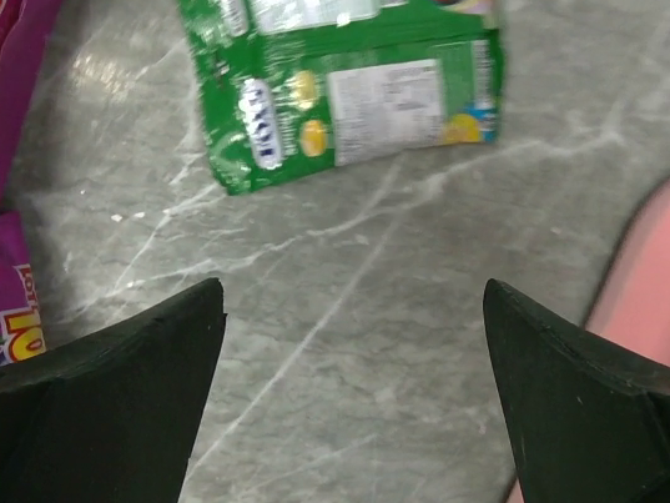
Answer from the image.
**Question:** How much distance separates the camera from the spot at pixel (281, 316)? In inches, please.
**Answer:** 11.4 inches

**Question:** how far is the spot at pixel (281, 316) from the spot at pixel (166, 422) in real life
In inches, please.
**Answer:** 7.1 inches

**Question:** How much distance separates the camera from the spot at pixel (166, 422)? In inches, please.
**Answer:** 4.4 inches

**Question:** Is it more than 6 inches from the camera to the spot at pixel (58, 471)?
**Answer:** no

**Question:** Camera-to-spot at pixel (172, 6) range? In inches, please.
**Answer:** 9.3 inches

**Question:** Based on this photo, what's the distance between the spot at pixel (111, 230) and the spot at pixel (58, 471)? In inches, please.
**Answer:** 7.8 inches

